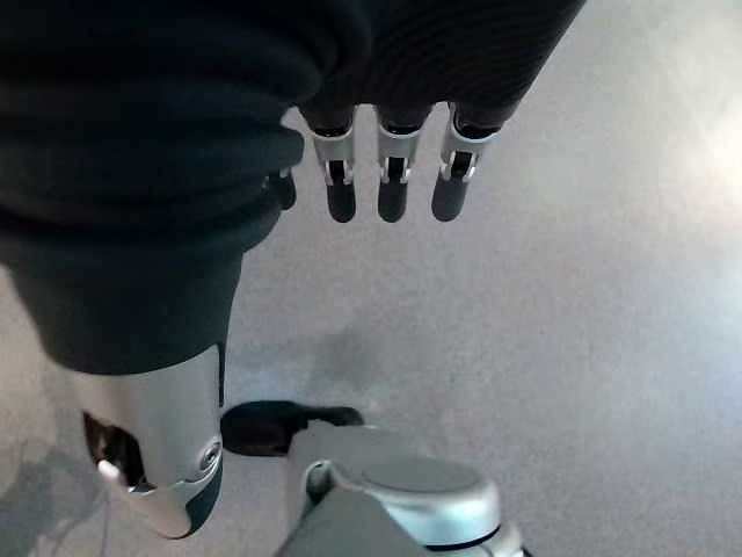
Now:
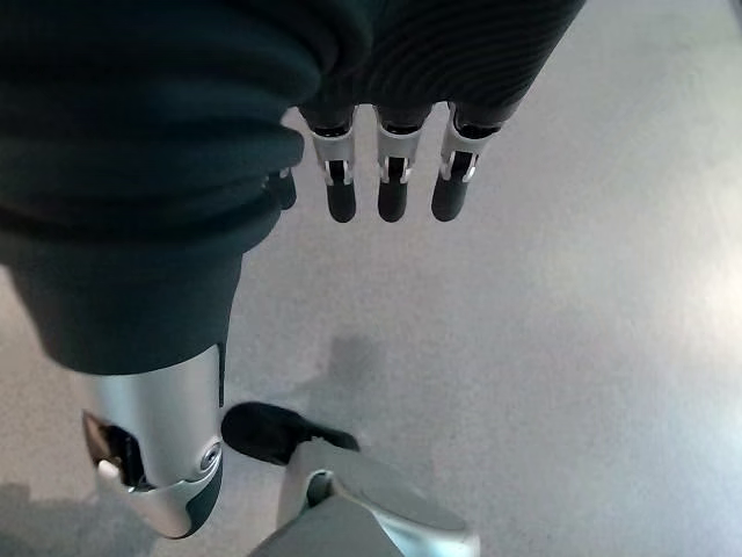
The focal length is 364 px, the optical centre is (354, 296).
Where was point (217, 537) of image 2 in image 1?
[248, 539]
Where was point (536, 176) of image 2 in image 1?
hidden
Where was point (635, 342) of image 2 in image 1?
[616, 234]
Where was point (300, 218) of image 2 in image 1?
hidden
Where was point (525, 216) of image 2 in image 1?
hidden
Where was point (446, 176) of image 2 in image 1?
on the gripper
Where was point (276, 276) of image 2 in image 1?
hidden
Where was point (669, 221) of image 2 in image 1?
[625, 96]
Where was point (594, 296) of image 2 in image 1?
[563, 198]
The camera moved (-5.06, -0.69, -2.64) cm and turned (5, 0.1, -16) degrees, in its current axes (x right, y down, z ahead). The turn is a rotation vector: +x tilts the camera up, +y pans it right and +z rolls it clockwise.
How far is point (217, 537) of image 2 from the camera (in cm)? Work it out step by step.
In image 1: (248, 539)
Lens distortion: small
Without the rotation = (248, 539) rotated by (-5, -0.1, 16) degrees = (169, 545)
Shift in x = 169 - 217 = -48 px
Pixels from centre = 169 - 354 = -185 px
Depth = (focal length * move right - pixels from centre * move ahead) / shift = (364 * (-5.06) - (-185) * (-2.64)) / (-48) = (-1841.84 - 488.4) / (-48) = -2330.24 / (-48) = 48.5 cm
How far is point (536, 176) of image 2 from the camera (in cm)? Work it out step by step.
In image 1: hidden, so can't triangulate
Depth: about 68.6 cm
